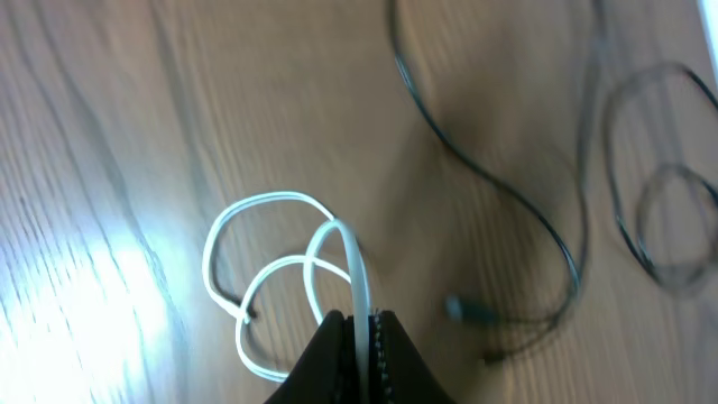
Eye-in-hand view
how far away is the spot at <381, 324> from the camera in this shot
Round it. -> The camera is 8 cm from the spot at <381, 324>.
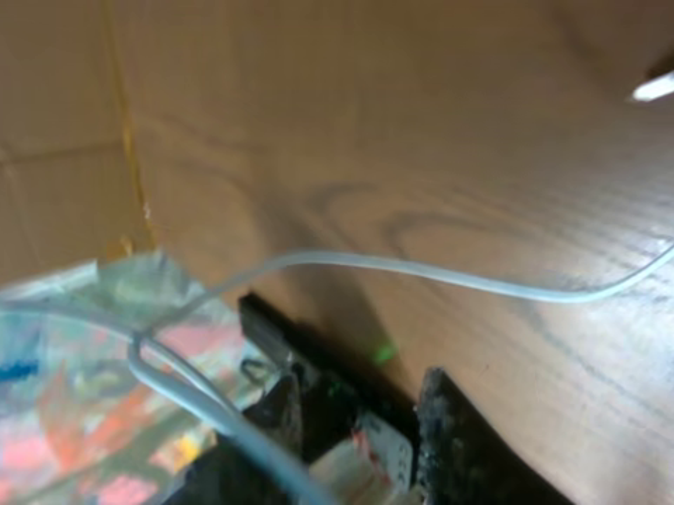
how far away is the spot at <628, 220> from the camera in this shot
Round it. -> The camera is 23 cm from the spot at <628, 220>.
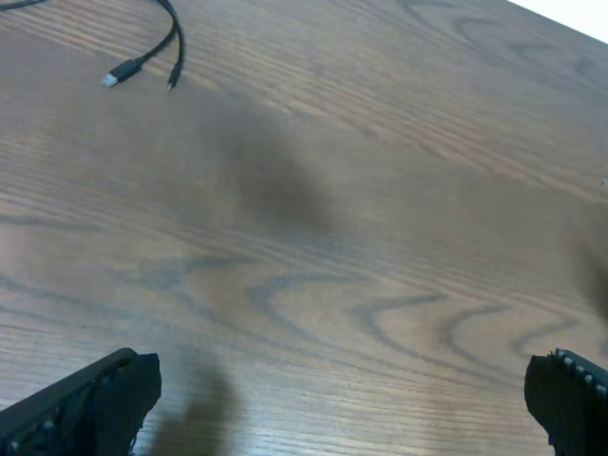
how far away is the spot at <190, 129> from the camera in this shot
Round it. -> The camera is 45 cm from the spot at <190, 129>.
